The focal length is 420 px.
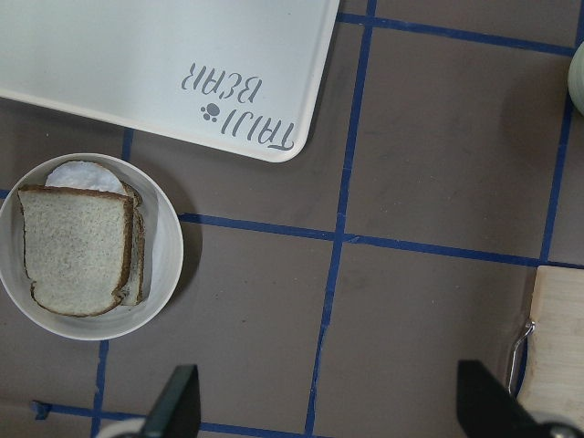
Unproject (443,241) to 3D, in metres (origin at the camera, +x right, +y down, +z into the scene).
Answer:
(0.168, 0.025, 0.478)

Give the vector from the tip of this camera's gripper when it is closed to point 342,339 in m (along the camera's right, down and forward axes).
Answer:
(0.044, 0.080, 0.323)

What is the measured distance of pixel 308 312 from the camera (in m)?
0.480

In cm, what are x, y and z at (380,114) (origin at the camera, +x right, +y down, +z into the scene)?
(9.5, -11.5, 46.6)

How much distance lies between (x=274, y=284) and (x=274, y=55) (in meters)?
0.251

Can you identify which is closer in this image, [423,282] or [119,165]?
[119,165]

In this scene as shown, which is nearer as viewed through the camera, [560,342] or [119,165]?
[119,165]

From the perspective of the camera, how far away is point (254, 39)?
1.495 ft

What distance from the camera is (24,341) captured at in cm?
47.9

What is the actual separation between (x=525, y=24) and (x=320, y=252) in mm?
336

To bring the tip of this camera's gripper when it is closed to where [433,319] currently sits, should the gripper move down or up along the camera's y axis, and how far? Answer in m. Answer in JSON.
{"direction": "down", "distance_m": 0.057}

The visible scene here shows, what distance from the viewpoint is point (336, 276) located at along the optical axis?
47.8cm

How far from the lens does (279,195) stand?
0.470 meters

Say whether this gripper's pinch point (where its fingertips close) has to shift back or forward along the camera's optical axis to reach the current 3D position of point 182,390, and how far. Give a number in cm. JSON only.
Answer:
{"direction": "back", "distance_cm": 3.3}

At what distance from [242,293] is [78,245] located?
0.178 meters

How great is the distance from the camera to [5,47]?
1.476 ft

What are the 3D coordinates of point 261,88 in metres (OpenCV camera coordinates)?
(-0.035, -0.142, 0.459)

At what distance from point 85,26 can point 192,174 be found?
0.193m

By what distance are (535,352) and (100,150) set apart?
1.756 ft

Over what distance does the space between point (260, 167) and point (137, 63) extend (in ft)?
0.563

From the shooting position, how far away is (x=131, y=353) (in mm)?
481

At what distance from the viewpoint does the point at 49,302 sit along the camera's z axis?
1.467ft

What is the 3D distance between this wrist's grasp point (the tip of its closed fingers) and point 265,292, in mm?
322

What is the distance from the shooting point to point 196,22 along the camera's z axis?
453 millimetres
